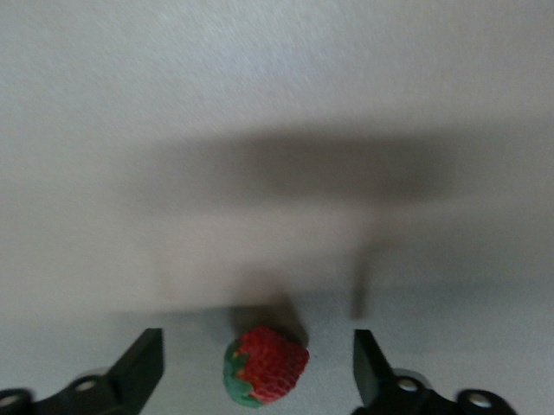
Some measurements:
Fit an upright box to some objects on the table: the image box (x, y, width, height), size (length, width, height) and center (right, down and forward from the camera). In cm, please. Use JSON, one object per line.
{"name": "red strawberry", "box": [224, 327, 85, 80], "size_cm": [3.3, 2.3, 2.4], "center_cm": [-0.4, 6.4, 14.1]}

